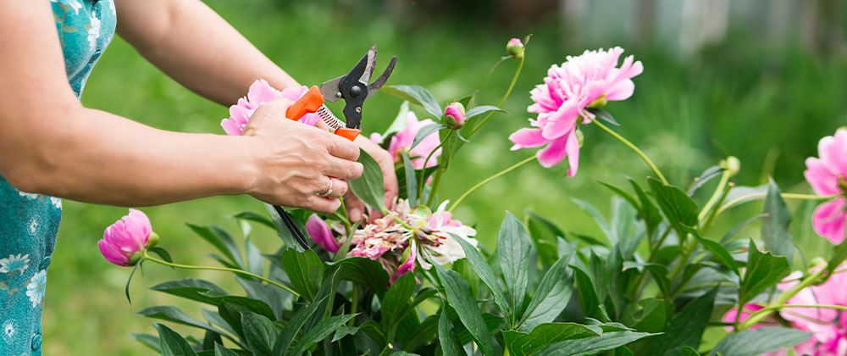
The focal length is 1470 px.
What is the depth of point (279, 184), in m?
1.227
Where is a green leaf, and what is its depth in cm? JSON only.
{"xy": [514, 258], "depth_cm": 138.1}
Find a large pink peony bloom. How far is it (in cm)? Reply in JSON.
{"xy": [573, 102], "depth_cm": 135.9}
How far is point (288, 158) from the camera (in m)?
1.230
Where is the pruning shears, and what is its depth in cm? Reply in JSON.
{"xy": [351, 109], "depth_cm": 135.3}
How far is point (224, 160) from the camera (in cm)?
118.3
